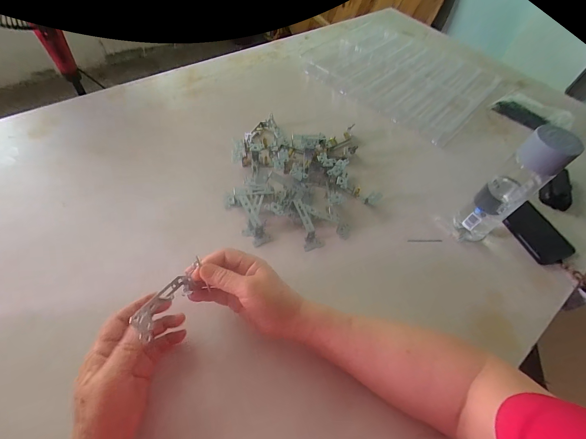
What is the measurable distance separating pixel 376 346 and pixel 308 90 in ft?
2.00

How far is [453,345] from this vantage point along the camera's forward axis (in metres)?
0.33

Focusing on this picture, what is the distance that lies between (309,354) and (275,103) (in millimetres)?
550

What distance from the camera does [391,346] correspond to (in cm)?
33.4

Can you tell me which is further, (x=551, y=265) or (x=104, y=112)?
(x=104, y=112)

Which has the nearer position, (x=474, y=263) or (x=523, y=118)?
(x=474, y=263)

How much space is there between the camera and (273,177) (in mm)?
518

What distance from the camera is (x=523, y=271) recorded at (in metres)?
0.48

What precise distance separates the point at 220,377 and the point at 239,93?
23.94 inches

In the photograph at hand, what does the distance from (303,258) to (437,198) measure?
0.894 feet

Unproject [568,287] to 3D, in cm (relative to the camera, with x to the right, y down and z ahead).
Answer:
(44.8, 11.1, 48.1)

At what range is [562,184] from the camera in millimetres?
579

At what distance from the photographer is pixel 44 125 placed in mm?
608

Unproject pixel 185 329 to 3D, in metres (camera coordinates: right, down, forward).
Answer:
(-0.138, 0.142, 0.382)

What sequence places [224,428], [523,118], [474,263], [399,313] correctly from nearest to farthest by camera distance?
[224,428] < [399,313] < [474,263] < [523,118]

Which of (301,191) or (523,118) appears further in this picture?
(523,118)

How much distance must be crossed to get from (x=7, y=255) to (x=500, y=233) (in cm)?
79.1

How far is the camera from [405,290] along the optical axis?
45.7 centimetres

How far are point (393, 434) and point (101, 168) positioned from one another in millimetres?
615

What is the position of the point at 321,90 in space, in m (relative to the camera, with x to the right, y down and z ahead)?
(0.071, -0.320, 0.733)

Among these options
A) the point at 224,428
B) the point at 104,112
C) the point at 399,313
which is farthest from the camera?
the point at 104,112

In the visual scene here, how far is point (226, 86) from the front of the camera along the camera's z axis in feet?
2.36

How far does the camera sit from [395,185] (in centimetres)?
54.7
